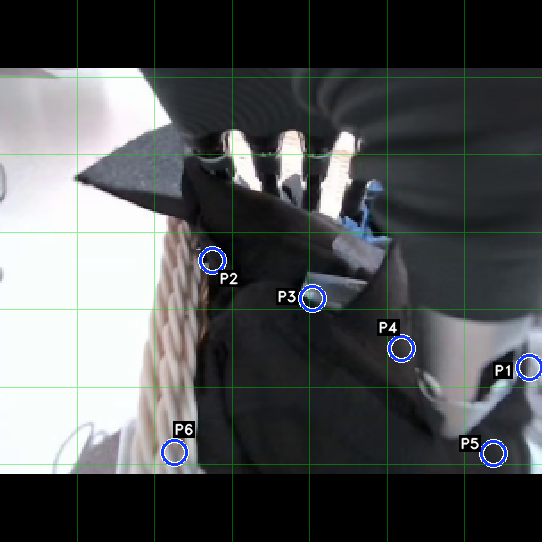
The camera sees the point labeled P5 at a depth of 3.7 inches.
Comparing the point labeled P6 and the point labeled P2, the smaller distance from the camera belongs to the point labeled P6.
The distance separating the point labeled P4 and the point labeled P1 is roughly 2.5 inches.
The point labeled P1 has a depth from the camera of 4.9 inches.
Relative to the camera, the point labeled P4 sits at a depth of 4.8 inches.
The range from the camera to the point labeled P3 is 5.3 inches.
